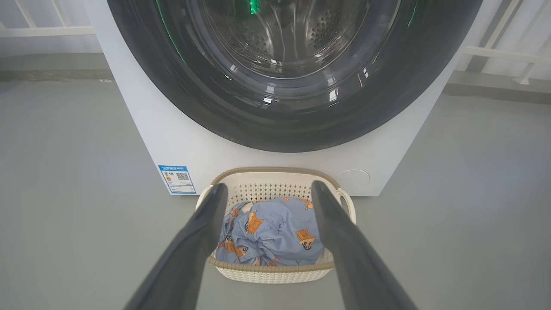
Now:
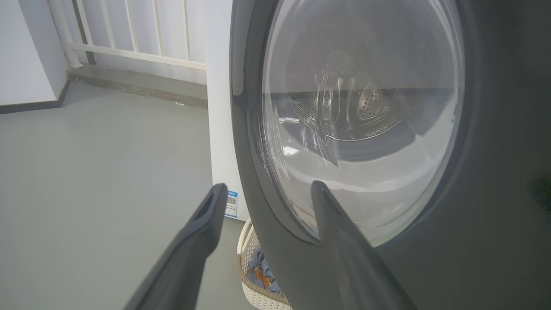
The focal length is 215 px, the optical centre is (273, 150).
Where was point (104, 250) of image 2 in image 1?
[49, 266]
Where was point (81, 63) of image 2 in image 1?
out of view
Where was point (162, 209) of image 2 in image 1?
[109, 204]
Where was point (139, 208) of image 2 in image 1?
[80, 210]
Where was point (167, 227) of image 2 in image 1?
[119, 223]
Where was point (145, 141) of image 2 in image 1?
[73, 132]
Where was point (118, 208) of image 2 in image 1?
[54, 216]
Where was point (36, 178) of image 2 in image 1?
out of view
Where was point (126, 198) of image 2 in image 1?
[62, 203]
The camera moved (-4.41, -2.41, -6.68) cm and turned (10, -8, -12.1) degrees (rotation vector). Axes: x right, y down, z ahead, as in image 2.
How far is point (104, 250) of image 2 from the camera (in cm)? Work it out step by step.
Match in image 1: (49, 266)
Lens distortion: too large to triangulate
Estimated depth: about 52.3 cm
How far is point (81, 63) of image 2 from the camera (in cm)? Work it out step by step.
Match in image 1: out of view, so can't triangulate
Estimated depth: about 137.5 cm
